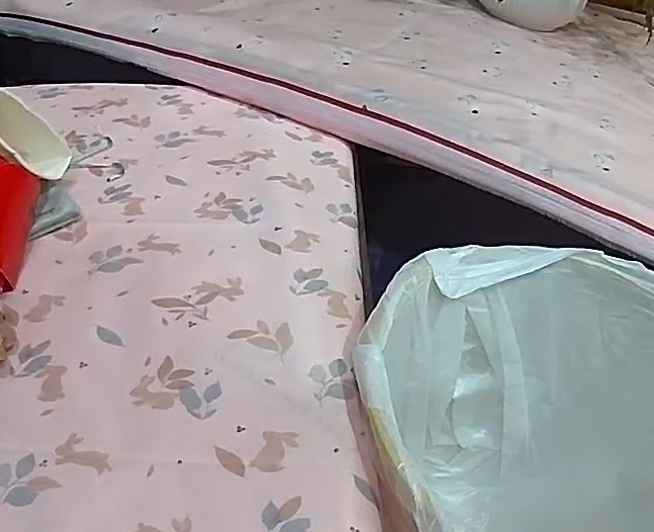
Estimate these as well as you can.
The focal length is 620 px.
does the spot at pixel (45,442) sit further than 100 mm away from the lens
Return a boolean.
true

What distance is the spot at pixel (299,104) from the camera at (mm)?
Approximately 526 mm.

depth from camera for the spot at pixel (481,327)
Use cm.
It's roughly 41.5 cm from the lens.

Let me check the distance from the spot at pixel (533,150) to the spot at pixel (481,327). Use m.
They're about 0.159 m apart.

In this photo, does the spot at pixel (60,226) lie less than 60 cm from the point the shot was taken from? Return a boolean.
true

